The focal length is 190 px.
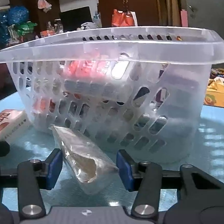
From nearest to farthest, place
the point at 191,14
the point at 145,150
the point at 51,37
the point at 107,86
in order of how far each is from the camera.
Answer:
the point at 107,86 → the point at 145,150 → the point at 51,37 → the point at 191,14

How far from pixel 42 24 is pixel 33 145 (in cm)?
315.2

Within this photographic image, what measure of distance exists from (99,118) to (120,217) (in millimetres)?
152

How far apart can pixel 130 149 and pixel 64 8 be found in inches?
136.49

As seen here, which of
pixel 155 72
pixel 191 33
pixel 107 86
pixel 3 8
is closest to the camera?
pixel 155 72

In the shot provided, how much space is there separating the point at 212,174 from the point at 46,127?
0.225m

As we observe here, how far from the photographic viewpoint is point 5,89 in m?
1.000

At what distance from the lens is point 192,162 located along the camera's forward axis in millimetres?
198

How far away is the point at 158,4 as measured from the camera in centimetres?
197.2

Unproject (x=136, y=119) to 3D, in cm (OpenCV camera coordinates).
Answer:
(2.3, 0.7, 18.4)

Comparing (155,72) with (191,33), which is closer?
(155,72)

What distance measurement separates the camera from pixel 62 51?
0.166m

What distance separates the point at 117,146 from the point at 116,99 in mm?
62

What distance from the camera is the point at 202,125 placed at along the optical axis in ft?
0.852

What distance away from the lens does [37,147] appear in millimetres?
245

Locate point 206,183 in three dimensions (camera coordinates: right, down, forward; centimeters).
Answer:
(4.4, 3.3, 7.7)

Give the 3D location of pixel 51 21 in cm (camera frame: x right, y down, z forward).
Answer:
(-101.5, -157.9, 293.5)

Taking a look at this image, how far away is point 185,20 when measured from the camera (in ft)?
7.154

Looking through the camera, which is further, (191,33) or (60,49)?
(191,33)

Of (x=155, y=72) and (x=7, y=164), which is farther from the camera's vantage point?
(x=7, y=164)

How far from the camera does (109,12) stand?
224.7 centimetres

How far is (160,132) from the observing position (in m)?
0.182

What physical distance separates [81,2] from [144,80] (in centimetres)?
324.3
